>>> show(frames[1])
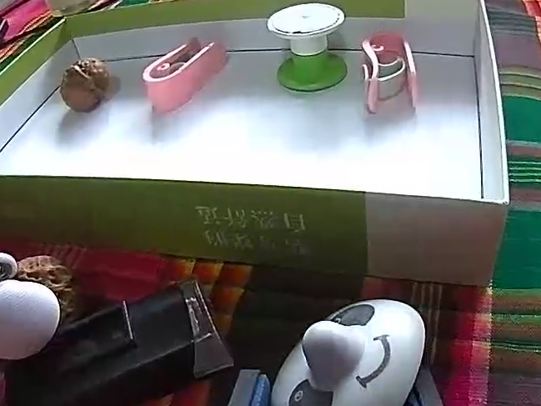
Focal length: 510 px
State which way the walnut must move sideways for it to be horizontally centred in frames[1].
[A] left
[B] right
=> B
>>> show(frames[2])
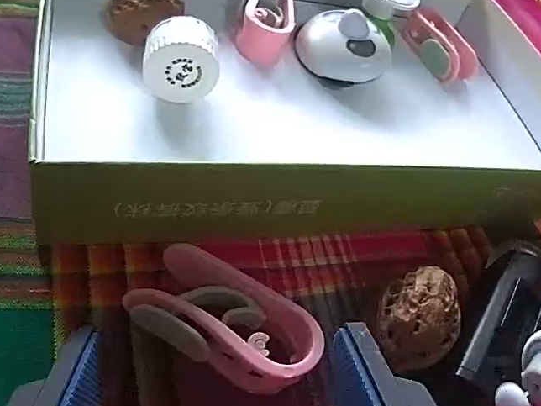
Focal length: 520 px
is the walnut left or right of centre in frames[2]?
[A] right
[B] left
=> B
